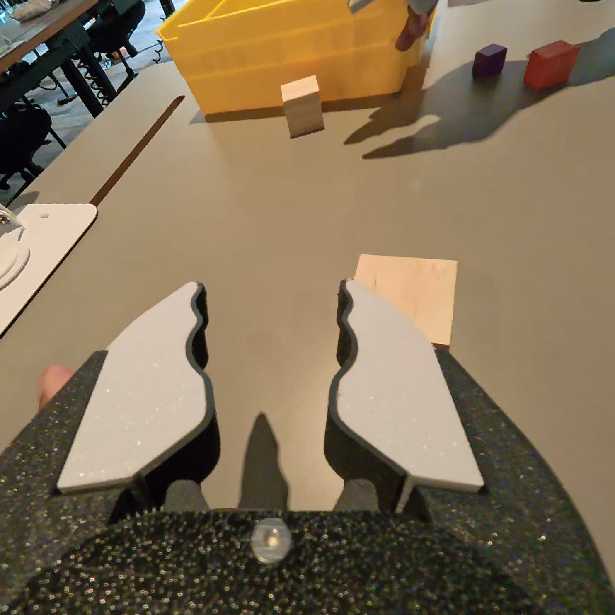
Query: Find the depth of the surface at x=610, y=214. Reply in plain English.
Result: 24.4 cm from the camera.
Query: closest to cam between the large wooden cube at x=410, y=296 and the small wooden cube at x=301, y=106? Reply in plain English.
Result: The large wooden cube is nearer the lens.
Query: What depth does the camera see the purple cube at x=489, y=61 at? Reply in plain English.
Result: Its depth is about 35.5 cm.
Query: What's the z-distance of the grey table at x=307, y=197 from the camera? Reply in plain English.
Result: Roughly 31.8 cm from the viewpoint.
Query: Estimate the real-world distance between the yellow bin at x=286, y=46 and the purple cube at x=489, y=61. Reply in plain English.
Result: Just about 20.3 cm.
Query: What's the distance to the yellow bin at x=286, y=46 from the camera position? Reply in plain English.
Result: I'd say 35.8 cm.
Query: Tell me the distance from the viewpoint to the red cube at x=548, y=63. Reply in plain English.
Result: About 32.0 cm from the camera.
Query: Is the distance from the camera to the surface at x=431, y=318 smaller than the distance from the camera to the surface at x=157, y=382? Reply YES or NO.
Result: NO.
